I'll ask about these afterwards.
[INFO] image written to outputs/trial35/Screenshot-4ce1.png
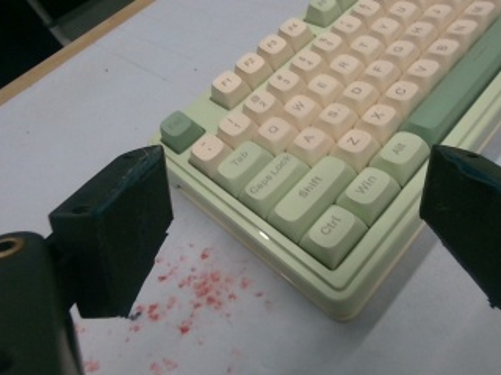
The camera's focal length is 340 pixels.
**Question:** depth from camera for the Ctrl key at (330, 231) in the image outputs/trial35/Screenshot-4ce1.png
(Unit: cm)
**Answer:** 12.9 centimeters

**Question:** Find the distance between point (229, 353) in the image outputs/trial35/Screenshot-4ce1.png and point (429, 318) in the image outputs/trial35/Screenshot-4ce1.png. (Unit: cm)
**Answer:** 8.2 centimeters

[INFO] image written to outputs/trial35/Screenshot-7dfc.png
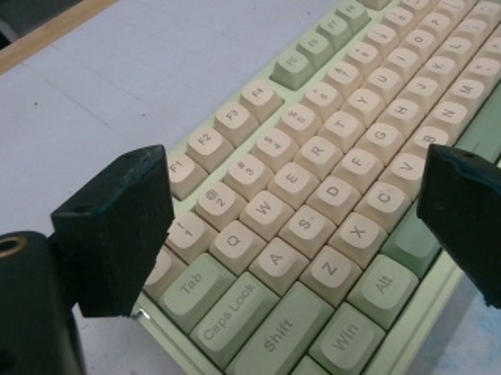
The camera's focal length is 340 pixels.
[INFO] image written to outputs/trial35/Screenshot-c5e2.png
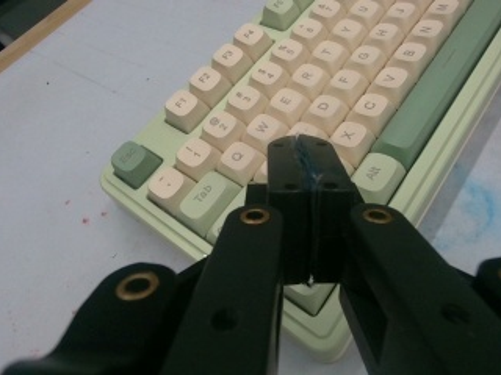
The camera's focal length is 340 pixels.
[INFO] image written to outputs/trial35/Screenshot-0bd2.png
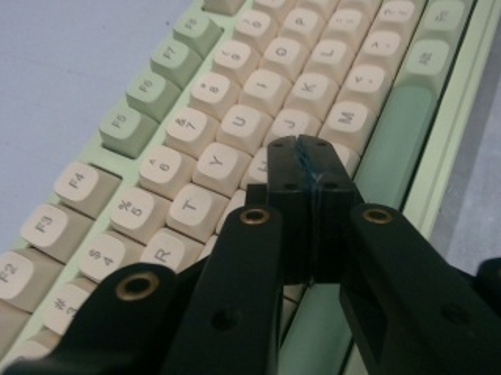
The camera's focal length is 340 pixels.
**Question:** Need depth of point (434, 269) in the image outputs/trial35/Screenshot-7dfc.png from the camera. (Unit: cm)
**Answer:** 12.3 centimeters

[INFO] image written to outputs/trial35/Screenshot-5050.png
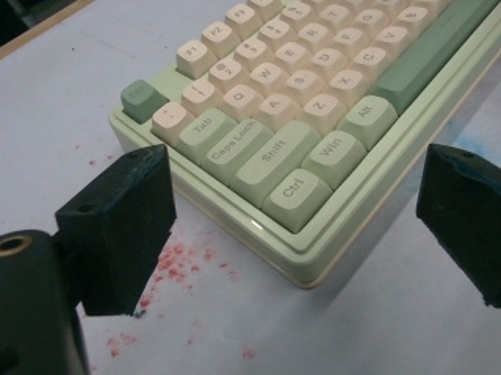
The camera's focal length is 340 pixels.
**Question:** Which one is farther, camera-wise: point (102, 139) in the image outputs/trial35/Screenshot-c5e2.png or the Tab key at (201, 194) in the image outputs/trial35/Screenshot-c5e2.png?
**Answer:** point (102, 139) in the image outputs/trial35/Screenshot-c5e2.png

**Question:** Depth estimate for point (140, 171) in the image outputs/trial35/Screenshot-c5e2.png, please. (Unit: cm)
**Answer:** 16.6 centimeters

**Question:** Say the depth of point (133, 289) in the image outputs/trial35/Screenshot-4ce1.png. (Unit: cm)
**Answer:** 8.3 centimeters

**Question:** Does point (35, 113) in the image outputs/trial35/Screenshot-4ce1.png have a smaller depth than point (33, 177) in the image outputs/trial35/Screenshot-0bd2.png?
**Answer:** no

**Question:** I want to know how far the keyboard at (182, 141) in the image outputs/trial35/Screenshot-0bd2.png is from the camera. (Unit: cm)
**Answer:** 13.2 centimeters

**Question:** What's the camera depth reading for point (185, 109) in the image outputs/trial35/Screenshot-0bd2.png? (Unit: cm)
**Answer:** 13.7 centimeters

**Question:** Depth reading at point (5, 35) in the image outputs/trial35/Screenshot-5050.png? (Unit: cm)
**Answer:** 140.1 centimeters

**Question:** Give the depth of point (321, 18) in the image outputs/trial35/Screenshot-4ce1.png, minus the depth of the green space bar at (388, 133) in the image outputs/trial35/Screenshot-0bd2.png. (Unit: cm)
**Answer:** 9.6 centimeters

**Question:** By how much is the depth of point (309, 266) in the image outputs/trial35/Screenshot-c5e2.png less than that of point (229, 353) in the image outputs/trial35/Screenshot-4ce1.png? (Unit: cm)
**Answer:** 5.3 centimeters

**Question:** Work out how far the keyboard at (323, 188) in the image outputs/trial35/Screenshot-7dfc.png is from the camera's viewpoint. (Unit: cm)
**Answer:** 14.5 centimeters

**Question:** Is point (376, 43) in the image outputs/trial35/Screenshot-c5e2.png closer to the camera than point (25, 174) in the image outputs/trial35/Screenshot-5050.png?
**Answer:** yes

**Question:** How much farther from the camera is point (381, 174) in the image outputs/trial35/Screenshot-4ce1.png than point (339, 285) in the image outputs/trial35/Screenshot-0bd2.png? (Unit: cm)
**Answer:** 4.6 centimeters

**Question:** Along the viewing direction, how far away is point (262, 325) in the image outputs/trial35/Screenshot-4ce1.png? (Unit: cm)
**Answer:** 14.5 centimeters

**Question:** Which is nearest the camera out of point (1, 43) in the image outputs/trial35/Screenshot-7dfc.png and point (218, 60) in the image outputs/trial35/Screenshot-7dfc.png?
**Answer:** point (218, 60) in the image outputs/trial35/Screenshot-7dfc.png

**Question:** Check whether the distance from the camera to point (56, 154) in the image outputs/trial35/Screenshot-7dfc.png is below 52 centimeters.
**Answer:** yes

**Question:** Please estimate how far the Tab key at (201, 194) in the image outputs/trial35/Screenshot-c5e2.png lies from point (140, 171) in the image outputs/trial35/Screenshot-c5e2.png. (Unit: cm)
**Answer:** 3.6 centimeters

